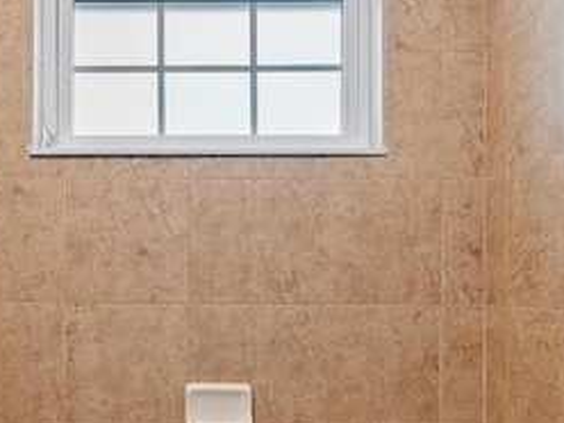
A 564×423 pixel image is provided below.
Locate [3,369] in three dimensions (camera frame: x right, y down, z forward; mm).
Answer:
(-704, 398, 1924)

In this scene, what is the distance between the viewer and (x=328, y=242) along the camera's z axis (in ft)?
6.77

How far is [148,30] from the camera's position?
2204mm

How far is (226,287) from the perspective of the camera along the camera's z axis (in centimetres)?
202

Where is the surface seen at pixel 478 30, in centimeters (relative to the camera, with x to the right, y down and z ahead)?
(48, -44, 218)

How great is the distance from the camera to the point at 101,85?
217 centimetres

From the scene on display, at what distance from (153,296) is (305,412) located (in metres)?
0.48

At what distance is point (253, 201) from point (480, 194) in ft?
1.87

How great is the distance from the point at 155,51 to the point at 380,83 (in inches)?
23.5

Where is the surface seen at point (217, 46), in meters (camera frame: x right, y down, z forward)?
(-0.18, -0.44, 2.22)

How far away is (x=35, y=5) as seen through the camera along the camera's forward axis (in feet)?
6.68

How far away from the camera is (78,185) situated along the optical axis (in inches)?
78.3

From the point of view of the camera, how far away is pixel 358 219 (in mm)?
2080

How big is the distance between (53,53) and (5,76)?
169 mm

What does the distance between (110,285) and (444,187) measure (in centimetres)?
87

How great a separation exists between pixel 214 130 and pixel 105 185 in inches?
13.8

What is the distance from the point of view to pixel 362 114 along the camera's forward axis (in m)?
2.19

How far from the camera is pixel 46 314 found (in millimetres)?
1949
